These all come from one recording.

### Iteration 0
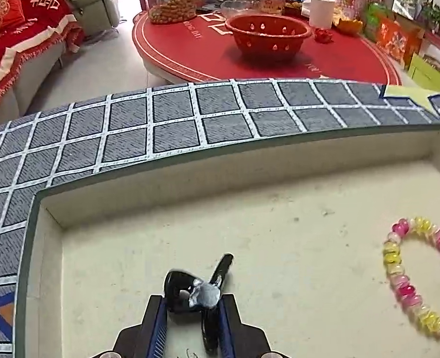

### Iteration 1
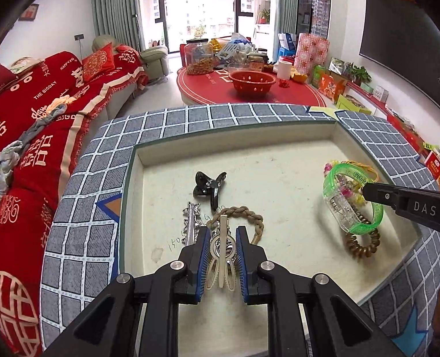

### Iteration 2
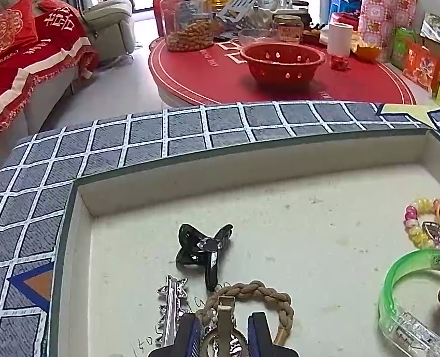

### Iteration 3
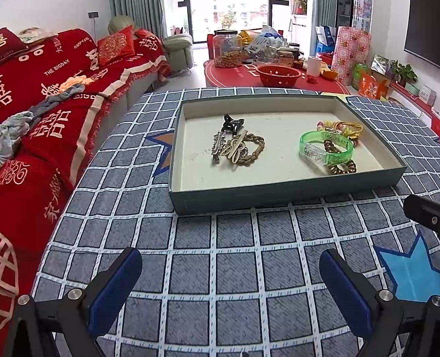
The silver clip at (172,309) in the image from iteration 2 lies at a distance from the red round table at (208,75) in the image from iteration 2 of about 68.0 centimeters.
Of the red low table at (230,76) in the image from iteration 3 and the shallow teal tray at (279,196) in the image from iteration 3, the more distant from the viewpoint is the red low table.
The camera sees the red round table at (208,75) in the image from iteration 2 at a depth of 75.2 centimeters.
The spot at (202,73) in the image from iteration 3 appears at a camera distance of 240.7 centimeters.
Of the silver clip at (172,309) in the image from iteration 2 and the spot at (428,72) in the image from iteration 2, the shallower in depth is the silver clip at (172,309) in the image from iteration 2.
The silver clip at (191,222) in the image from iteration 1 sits 14.9 centimeters from the camera.
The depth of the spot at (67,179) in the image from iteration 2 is 26.6 centimeters.
